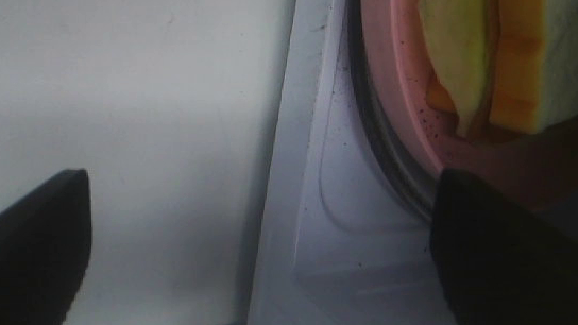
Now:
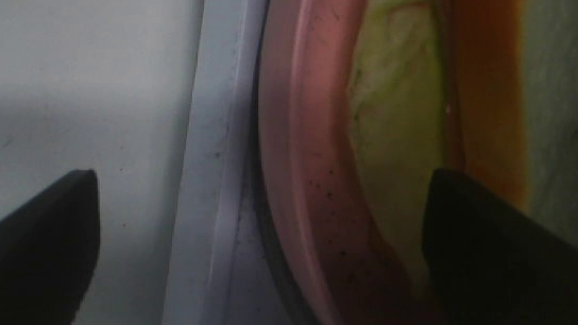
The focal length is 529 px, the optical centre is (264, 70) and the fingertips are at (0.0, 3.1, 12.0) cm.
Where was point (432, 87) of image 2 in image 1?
out of view
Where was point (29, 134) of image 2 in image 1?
[184, 15]
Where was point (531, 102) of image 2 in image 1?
out of view
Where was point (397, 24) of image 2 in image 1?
out of view
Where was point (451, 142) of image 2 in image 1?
[491, 17]
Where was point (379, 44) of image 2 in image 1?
out of view
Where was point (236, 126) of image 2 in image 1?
[336, 7]
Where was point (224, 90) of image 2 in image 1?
out of view
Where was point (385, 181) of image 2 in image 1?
[443, 44]
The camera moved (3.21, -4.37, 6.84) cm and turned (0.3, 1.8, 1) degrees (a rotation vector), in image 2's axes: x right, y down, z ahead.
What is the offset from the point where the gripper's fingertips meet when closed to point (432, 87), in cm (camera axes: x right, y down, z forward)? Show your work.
Same point in image 1: out of view, so can't triangulate
Depth ~ 15.7 cm
Right of the camera = (x - centre x) * depth / focal length = (432 - 264) * 15.7 / 529 = 5.0 cm
Down from the camera = (y - centre y) * depth / focal length = (87 - 70) * 15.7 / 529 = 0.5 cm
Offset = (right, down, depth) - fingertips = (5.0, 0.5, 15.7) - (0.0, 3.1, 12.0) = (5.0, -2.6, 3.7) cm
If I closed now, would that point be between the fingertips? no
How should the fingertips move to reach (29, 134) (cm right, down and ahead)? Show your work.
Same point in image 1: (184, 15)
Lens distortion: small
Without the rotation = (184, 15) rotated by (-0.3, -1.8, -1) degrees = (166, 19)
Shift in x = 166 - 29 = 137 px
Pixels from centre = 166 - 264 = -98 px
Depth = (focal length * move right - pixels from centre * move ahead) / shift = (529 * 3.21 - (-98) * 6.84) / 137 = (1698.09 - (-670.32)) / 137 = 2368.41 / 137 = 17.3 cm
Right of the camera = (x - centre x) * depth / focal length = (29 - 264) * 17.3 / 529 = -7.7 cm
Down from the camera = (y - centre y) * depth / focal length = (134 - 70) * 17.3 / 529 = 2.1 cm
Offset = (right, down, depth) - fingertips = (-7.7, 2.1, 17.3) - (0.0, 3.1, 12.0) = (-7.7, -1.0, 5.3) cm
If I closed now, would that point be between the fingertips? no
